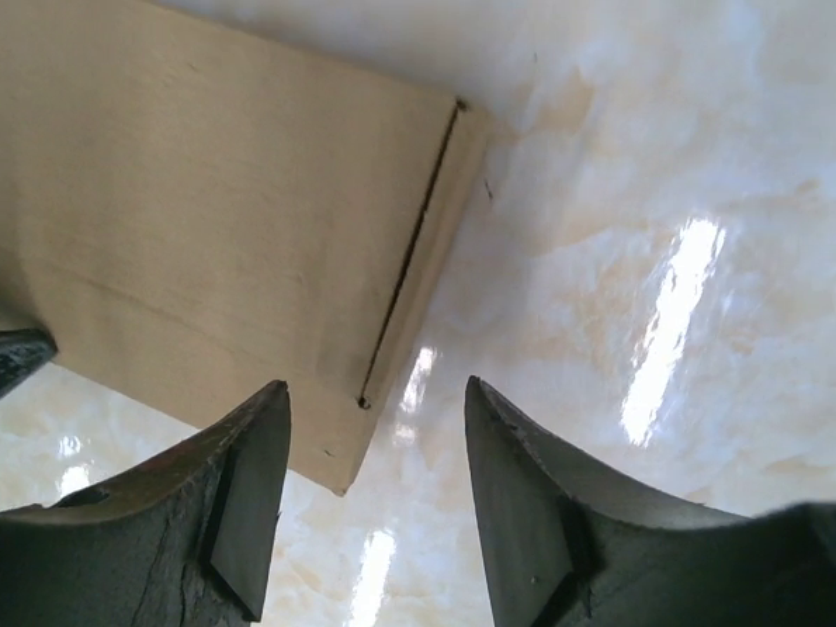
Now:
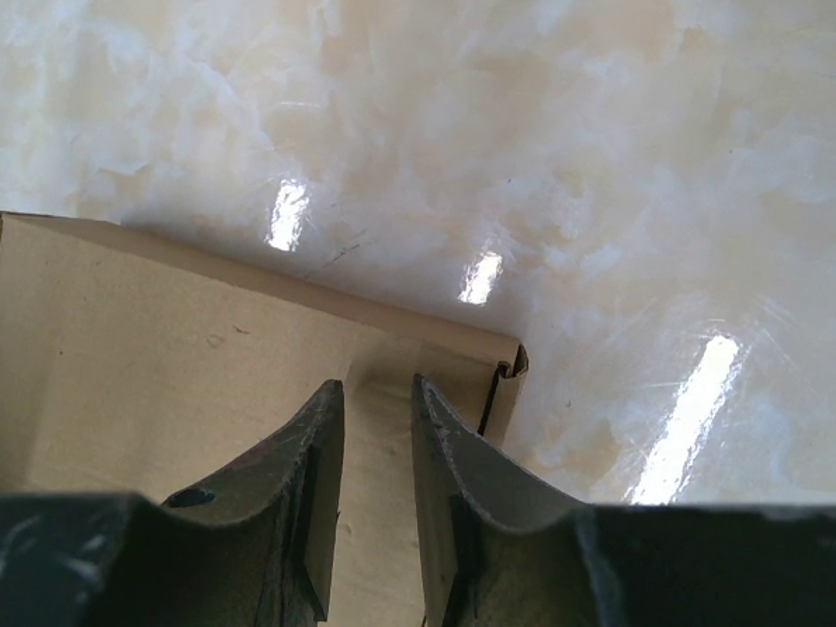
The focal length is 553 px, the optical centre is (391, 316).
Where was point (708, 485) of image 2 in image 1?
[685, 109]
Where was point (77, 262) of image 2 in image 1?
out of view
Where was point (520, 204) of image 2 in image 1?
out of view
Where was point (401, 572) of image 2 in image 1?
[380, 205]
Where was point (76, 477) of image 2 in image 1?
[37, 206]
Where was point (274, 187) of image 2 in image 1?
out of view
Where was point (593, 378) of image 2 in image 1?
[557, 22]
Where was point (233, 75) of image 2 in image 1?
out of view
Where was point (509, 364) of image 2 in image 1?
moved
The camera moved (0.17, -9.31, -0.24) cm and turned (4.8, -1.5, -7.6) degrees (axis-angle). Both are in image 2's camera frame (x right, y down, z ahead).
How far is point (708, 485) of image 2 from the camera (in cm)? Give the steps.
Same point in image 1: (685, 109)
Lens distortion: small
Without the rotation = (685, 109) rotated by (-4.8, 1.5, 7.6) degrees = (718, 198)
Disparity in y = 198 - 485 = -287 px
Pixels from centre = 198 - 316 = -118 px
Depth = (focal length * move down - pixels from centre * move ahead) / disparity = (553 * (-9.31) - (-118) * (-0.24)) / (-287) = (-5148.43 - 28.32) / (-287) = -5176.75 / (-287) = 18.0 cm
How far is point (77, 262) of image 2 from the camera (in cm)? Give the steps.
Same point in image 1: out of view, so can't triangulate
Depth: about 18.0 cm
